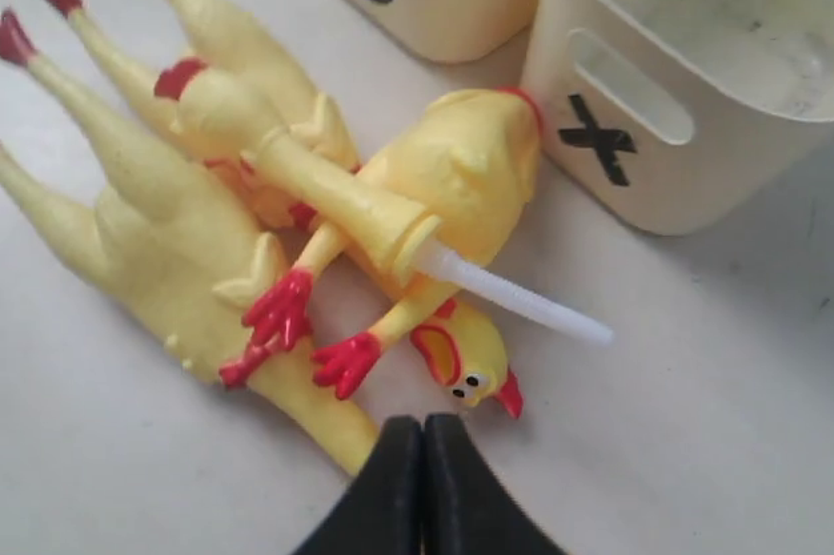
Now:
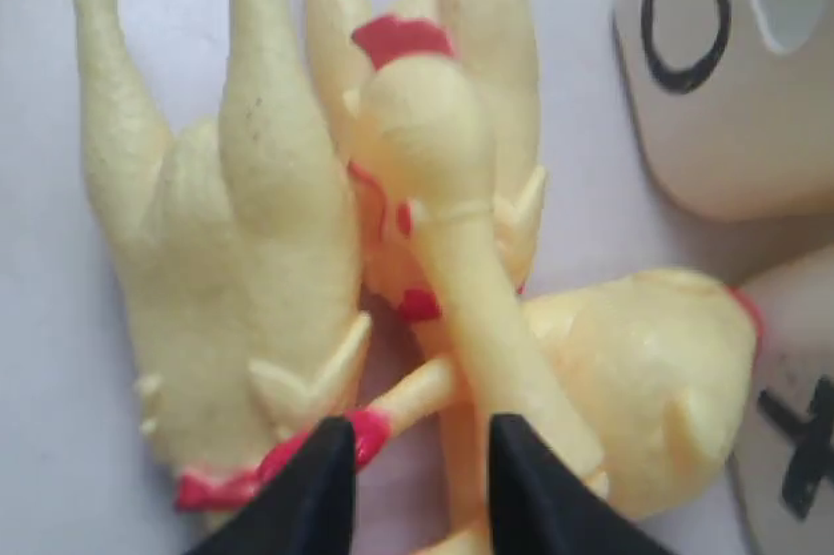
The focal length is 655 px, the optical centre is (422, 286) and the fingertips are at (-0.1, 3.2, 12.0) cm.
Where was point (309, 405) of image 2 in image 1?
[256, 287]
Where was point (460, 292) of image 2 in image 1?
[298, 179]
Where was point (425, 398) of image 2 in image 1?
[323, 248]
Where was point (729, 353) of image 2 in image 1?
[473, 114]
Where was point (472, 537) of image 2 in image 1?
[406, 303]
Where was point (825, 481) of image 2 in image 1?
[617, 153]
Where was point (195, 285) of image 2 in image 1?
[155, 271]
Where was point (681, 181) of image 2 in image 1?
[436, 47]
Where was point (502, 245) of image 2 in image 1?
[320, 148]
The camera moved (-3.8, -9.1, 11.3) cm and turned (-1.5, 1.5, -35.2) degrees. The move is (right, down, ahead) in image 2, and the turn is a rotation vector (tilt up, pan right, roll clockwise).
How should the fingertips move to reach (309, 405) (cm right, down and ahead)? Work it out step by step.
In image 1: (256, 287)
Lens distortion: small
With the camera's turn undone = (256, 287) rotated by (1.5, -1.5, 35.2) degrees = (274, 169)
Disparity in y = 169 - 405 = -236 px
Pixels from centre = 169 - 286 = -117 px
Depth = (focal length * move down - pixels from centre * move ahead) / disparity = (655 * (-9.1) - (-117) * 11.3) / (-236) = (-5960.5 - (-1322.1)) / (-236) = -4638.4 / (-236) = 19.7 cm
Right of the camera = (x - centre x) * depth / focal length = (309 - 422) * 19.7 / 655 = -3.4 cm
Down from the camera = (y - centre y) * depth / focal length = (405 - 286) * 19.7 / 655 = 3.6 cm
Offset = (right, down, depth) - fingertips = (-3.4, 3.6, 19.7) - (-0.1, 3.2, 12.0) = (-3.3, 0.4, 7.7) cm
Would the fingertips close on that exact spot? no
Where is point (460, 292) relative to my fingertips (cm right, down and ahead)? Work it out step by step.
In image 1: (298, 179)
Lens distortion: small
With the camera's turn undone = (298, 179) rotated by (1.5, -1.5, 35.2) degrees = (371, 104)
Disparity in y = 104 - 292 = -188 px
Pixels from centre = 104 - 286 = -182 px
Depth = (focal length * move down - pixels from centre * move ahead) / disparity = (655 * (-9.1) - (-182) * 11.3) / (-188) = (-5960.5 - (-2056.6)) / (-188) = -3903.9 / (-188) = 20.8 cm
Right of the camera = (x - centre x) * depth / focal length = (460 - 422) * 20.8 / 655 = 1.2 cm
Down from the camera = (y - centre y) * depth / focal length = (292 - 286) * 20.8 / 655 = 0.2 cm
Offset = (right, down, depth) - fingertips = (1.2, 0.2, 20.8) - (-0.1, 3.2, 12.0) = (1.3, -3.0, 8.8) cm
Would the fingertips close on that exact spot? no
